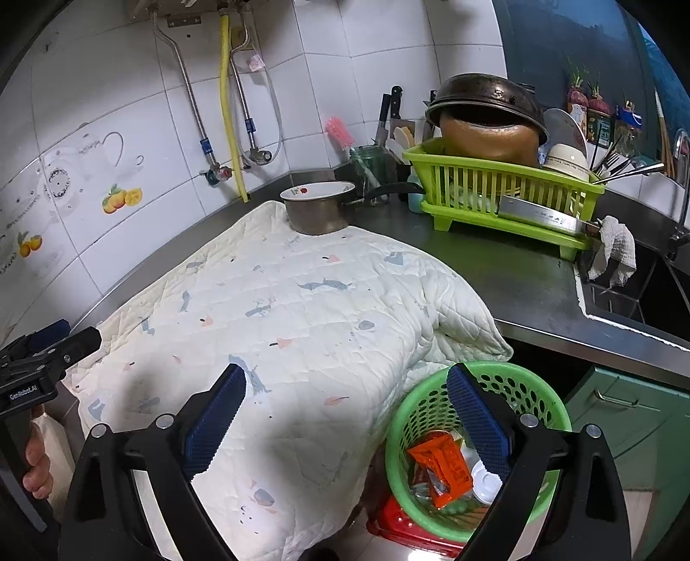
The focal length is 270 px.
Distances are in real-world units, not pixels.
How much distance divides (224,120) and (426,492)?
2.813 ft

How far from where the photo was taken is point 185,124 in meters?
0.454

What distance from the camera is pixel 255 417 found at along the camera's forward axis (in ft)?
0.943

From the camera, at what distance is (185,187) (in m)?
0.521

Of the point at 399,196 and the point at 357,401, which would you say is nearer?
the point at 357,401

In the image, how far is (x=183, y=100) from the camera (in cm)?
42.1

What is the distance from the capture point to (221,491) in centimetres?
21.2

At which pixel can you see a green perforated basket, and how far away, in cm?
(535, 397), 31.2 cm

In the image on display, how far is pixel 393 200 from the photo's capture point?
74.6 centimetres

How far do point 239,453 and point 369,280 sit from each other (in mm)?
332

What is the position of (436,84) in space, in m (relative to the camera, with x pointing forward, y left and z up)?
(0.554, -0.267, 0.604)

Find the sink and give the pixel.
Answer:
(638, 294)

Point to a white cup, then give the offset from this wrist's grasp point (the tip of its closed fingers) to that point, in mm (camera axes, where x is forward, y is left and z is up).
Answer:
[485, 479], offset (187, -236, -274)

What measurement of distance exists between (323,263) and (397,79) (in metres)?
0.632

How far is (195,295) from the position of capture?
1.718ft

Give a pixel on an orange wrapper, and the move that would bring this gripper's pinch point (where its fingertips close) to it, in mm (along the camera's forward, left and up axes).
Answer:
(440, 468), offset (169, -135, -210)

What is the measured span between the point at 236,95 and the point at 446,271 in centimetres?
66.7

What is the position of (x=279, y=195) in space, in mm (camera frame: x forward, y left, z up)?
(746, 195, 295)

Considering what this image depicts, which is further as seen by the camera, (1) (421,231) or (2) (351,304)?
(1) (421,231)

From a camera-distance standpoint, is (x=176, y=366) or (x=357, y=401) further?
(x=176, y=366)

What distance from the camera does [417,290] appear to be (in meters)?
0.404
